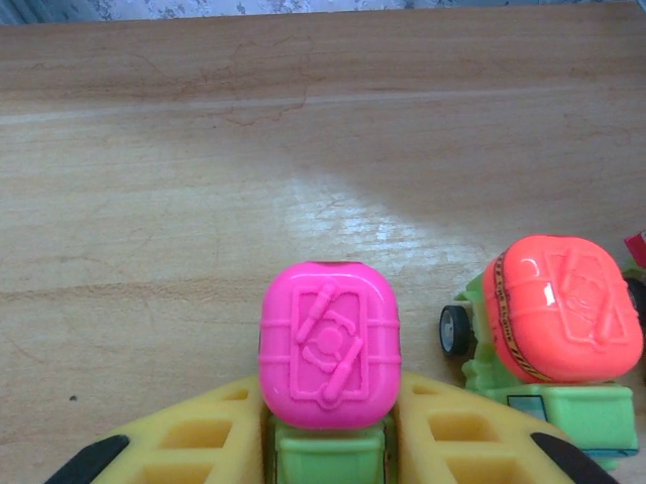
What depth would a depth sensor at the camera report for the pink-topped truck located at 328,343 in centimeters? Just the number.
6.6

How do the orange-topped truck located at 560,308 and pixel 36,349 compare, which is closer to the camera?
orange-topped truck located at 560,308

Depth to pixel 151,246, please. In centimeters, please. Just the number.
12.0

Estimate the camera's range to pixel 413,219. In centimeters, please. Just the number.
12.4

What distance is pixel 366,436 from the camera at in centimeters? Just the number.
6.9

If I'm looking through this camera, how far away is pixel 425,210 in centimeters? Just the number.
12.5

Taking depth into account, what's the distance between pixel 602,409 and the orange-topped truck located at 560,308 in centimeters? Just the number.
2.0

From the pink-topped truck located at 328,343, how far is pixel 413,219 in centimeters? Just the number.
6.8

